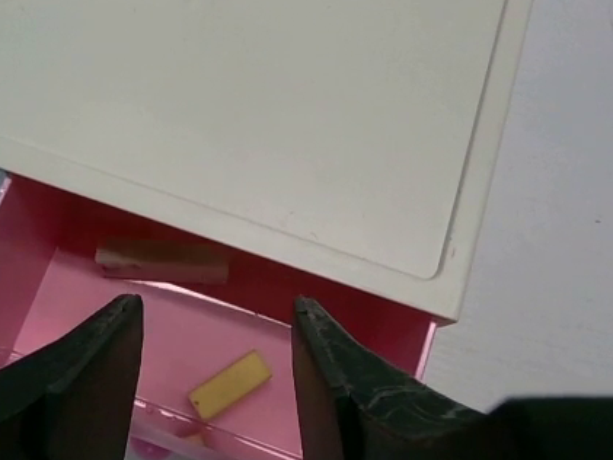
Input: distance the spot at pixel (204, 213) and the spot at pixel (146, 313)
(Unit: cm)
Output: 8.1 cm.
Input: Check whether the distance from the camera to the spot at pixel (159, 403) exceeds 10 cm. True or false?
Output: True.
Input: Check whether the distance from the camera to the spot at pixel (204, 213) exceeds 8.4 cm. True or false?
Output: True.
